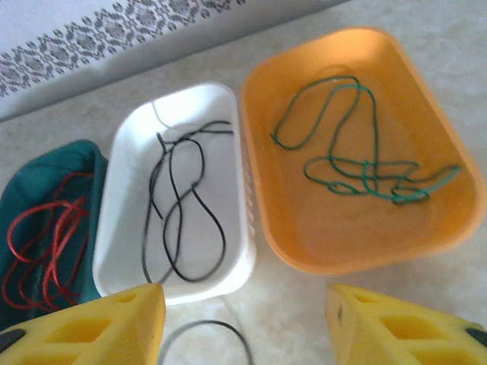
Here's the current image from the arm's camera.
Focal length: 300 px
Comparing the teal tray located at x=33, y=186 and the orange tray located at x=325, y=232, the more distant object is the teal tray.
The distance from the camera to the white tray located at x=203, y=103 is 369 millimeters.
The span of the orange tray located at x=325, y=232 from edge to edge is 162 millimeters.
